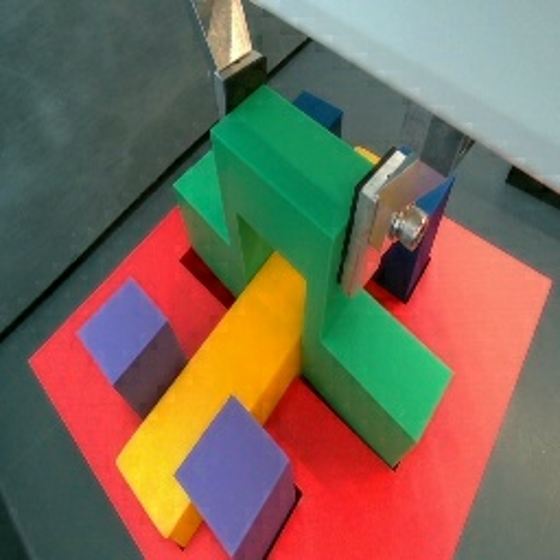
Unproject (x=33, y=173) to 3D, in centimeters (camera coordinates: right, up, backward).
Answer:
(-20.9, 7.1, -29.6)

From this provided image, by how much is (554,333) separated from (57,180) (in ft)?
1.35

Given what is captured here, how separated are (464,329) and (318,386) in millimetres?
88

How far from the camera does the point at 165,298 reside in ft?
0.73

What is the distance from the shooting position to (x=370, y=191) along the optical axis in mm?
106

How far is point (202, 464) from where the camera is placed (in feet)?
0.41

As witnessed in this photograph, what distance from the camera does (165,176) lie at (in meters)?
0.36

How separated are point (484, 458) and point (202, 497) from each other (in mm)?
136

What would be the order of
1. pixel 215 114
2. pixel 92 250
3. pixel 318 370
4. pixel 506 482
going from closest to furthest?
1. pixel 318 370
2. pixel 506 482
3. pixel 92 250
4. pixel 215 114

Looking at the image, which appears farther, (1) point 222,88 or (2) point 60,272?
(2) point 60,272

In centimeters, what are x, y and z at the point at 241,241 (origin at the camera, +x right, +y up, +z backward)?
(-1.6, 1.6, -17.6)

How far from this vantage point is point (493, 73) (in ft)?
0.18

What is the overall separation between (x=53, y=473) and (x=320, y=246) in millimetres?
230

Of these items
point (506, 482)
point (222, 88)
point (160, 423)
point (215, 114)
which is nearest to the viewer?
point (222, 88)

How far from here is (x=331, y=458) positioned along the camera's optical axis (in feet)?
0.56

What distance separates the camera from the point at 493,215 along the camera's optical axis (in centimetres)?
29.9

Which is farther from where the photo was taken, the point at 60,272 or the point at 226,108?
the point at 60,272

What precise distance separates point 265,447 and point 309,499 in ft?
0.18

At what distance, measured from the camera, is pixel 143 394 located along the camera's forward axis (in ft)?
0.53

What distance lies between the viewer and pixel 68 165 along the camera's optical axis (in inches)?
12.17

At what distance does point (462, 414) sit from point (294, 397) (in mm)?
87

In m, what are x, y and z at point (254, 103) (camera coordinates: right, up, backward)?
(-0.008, 0.056, -0.144)

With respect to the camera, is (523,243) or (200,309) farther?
(523,243)
